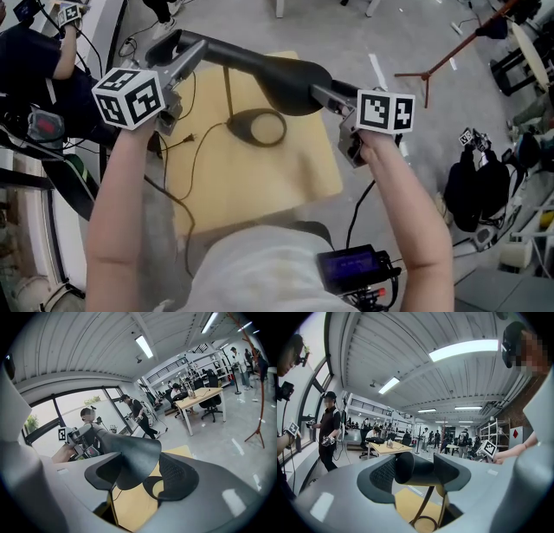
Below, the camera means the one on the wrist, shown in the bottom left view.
> how far away is the point at <186, 410> from the camera in this shot
Reply in plain English.
It's about 7.8 feet away.
> how far away is the point at <149, 369> from the camera in this shot
Reply in plain English.
It's about 10.2 feet away.
> how far away is the point at <110, 365> from the camera in this shot
Reply in plain English.
It's about 5.4 feet away.
> how far away is the point at <112, 418> from the camera in this shot
Reply in plain English.
It's about 7.0 feet away.
> how far away is the point at <84, 386> from the camera in this shot
Reply in plain English.
It's about 4.9 feet away.
> how far away is the point at <129, 428> from the camera in this shot
Reply in plain English.
It's about 8.3 feet away.
> i need the depth for the point at <116, 398>
Reply in plain English.
The camera is 8.3 feet from the point at <116, 398>.
> What distance separates the point at <129, 428> from the point at <84, 386>? Reply in plain English.
Roughly 6.9 feet.
